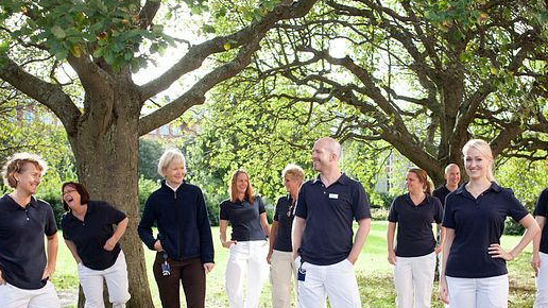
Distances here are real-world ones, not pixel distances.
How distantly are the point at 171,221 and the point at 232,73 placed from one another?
130 inches

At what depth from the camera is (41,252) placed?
244 inches

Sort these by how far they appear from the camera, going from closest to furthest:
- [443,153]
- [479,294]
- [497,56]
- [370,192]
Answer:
[479,294]
[497,56]
[443,153]
[370,192]

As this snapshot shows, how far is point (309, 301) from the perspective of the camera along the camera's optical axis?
6.56m

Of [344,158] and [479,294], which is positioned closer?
[479,294]

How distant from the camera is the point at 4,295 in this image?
19.5 feet

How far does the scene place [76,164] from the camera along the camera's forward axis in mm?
9451

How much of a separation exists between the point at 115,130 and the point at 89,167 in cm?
59

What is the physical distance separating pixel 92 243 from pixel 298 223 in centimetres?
269

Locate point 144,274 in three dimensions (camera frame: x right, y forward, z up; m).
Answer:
(-1.74, 9.63, -1.63)

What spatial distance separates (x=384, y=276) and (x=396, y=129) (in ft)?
14.9

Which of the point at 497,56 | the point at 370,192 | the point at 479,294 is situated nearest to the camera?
the point at 479,294

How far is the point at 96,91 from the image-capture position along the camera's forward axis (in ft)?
29.3

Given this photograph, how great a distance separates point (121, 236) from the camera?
28.0 feet

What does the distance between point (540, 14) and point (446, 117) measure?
967 centimetres

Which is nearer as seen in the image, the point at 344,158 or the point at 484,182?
the point at 484,182

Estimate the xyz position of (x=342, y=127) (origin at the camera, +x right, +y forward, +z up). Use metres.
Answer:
(1.78, 18.53, 0.68)

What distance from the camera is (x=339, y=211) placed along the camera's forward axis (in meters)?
6.49

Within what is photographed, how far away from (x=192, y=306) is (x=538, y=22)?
445cm

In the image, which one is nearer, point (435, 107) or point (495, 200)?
point (495, 200)

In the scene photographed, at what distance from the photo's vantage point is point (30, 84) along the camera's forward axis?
9.21m

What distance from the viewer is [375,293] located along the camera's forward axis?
14534 millimetres

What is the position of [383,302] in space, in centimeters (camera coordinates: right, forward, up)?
(204, 1307, -275)
